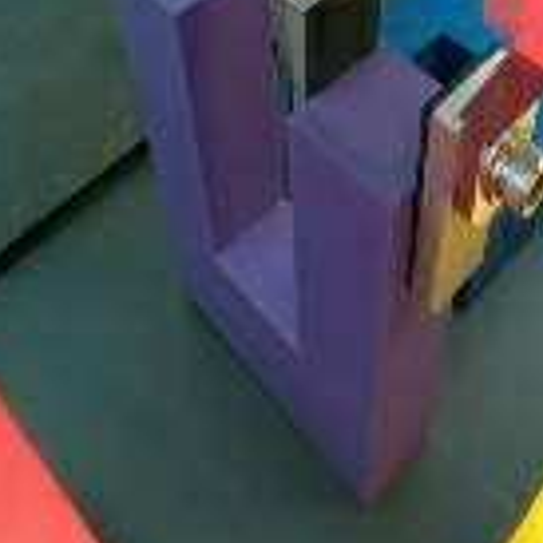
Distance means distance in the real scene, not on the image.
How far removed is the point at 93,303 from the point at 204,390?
5.7 cm

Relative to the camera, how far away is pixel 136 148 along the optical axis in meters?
0.30

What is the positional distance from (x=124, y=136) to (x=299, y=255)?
13.5 centimetres

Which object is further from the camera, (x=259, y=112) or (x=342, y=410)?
(x=259, y=112)

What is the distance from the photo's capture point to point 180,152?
21.1 centimetres

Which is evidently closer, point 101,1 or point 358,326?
point 358,326

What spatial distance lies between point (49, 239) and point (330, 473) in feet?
0.47

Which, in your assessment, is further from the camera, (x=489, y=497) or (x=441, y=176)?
(x=489, y=497)

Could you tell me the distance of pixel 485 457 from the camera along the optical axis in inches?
7.73

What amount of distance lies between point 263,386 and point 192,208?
0.174 feet

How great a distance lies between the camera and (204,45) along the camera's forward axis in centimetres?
18.5

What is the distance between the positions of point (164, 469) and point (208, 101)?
0.09m

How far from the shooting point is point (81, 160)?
27.6cm

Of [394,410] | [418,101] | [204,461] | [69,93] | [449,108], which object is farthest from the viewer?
[69,93]

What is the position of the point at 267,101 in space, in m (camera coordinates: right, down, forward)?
(-0.001, -0.042, 0.212)

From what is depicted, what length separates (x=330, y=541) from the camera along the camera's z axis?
0.19m

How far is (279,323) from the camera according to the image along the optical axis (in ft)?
0.68

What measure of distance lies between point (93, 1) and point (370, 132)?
0.584 feet

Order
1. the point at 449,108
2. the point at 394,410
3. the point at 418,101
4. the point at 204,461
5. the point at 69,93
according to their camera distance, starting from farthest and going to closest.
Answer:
the point at 69,93
the point at 204,461
the point at 394,410
the point at 418,101
the point at 449,108

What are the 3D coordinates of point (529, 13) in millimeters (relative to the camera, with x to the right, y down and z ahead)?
(46, -35, 109)

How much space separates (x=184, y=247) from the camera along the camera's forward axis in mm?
247

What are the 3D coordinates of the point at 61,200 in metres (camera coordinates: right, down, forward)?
(-0.086, -0.022, 0.271)

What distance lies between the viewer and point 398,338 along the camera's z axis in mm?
165
